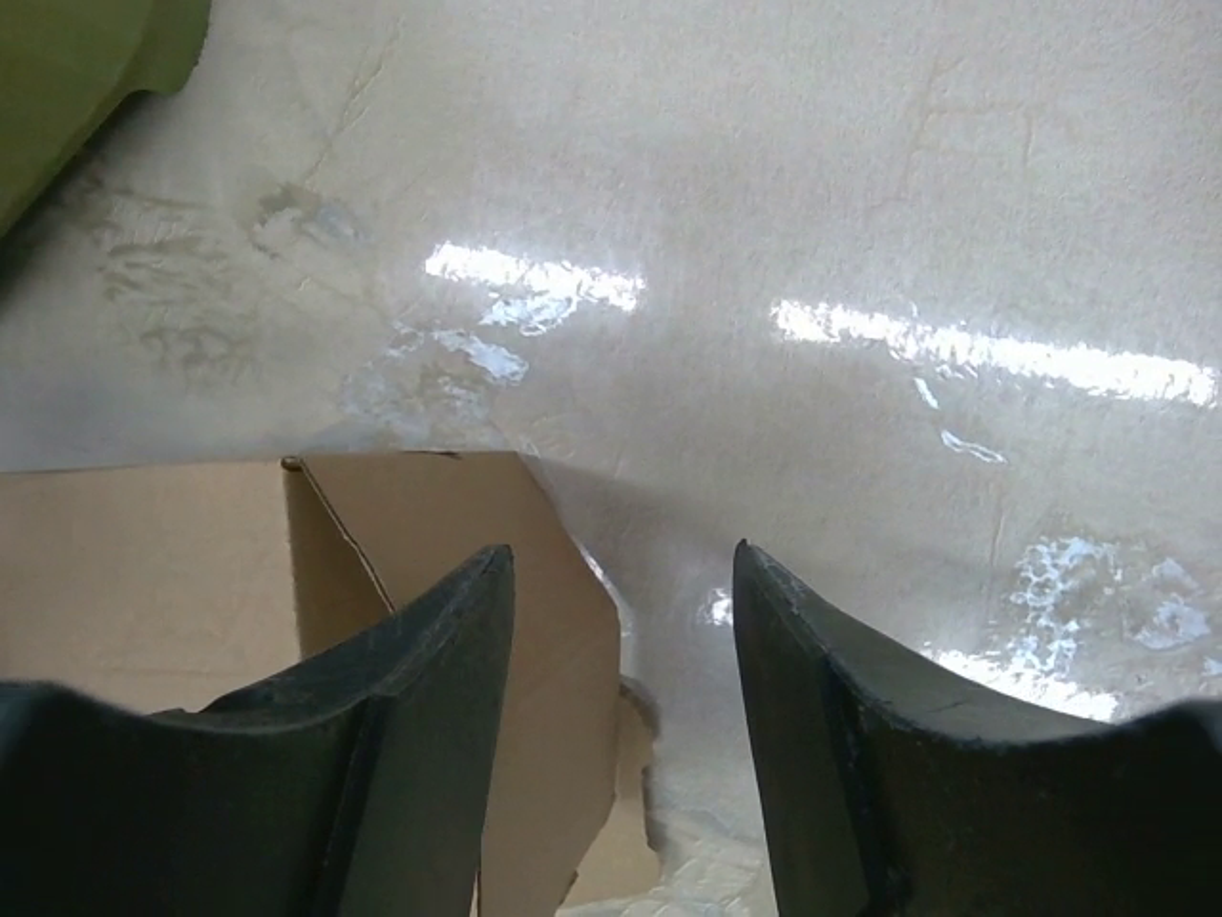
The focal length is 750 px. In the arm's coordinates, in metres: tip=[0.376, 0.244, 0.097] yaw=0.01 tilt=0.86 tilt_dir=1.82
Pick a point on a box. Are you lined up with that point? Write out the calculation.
Box: pixel (163, 587)
Spot straight below the gripper: (694, 517)
Offset right in the picture ≈ -0.092 m
Offset up in the picture ≈ -0.006 m
Picture right, in the arm's axes = (cos(yaw), sin(yaw)) = (cos(0.01), sin(0.01)) = (1.000, 0.010)
Picture up, in the arm's axes = (-sin(yaw), cos(yaw)) = (-0.010, 1.000)
Move = offset right × picture right + offset up × picture up = -0.092 × (1.000, 0.010) + (-0.006) × (-0.010, 1.000) = (-0.092, -0.007) m
New position = tip + move = (0.376, 0.244) + (-0.092, -0.007) = (0.284, 0.237) m
Length of the move = √((-0.092)² + (-0.007)²) = 0.092 m
Lined up (within 0.02 m)? 0.092 ≥ 0.02, so no
